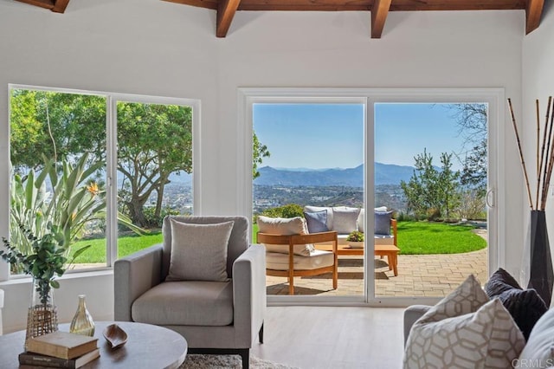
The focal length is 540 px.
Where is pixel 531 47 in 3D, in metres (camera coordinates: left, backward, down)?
(-2.19, -4.65, -1.18)

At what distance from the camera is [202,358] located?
3377 mm

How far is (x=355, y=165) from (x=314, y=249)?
0.86 m

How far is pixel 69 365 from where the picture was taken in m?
2.01

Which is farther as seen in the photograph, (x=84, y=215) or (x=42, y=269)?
(x=84, y=215)

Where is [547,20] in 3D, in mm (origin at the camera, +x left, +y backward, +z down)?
(-2214, -4422, -1343)

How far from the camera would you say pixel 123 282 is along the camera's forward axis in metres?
3.12

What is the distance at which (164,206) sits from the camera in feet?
15.7

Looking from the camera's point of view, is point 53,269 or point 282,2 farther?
point 282,2

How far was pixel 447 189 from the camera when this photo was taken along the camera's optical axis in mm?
4973

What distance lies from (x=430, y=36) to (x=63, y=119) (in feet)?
10.6

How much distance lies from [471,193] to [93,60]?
11.4 ft

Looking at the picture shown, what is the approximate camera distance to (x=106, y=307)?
14.3 ft

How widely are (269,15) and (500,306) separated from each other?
155 inches

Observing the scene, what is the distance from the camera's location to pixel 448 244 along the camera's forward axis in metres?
4.92

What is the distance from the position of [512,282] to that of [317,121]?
321 centimetres

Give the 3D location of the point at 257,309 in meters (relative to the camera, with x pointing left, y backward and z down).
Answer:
(0.12, -3.33, 0.77)

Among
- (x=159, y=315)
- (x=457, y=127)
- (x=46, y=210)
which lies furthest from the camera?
(x=457, y=127)

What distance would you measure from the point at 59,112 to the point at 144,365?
2844mm

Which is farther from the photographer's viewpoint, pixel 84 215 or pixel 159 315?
pixel 84 215

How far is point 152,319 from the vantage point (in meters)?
3.08

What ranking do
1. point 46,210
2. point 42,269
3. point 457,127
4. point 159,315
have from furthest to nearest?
point 457,127
point 46,210
point 159,315
point 42,269

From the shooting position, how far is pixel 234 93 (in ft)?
15.9
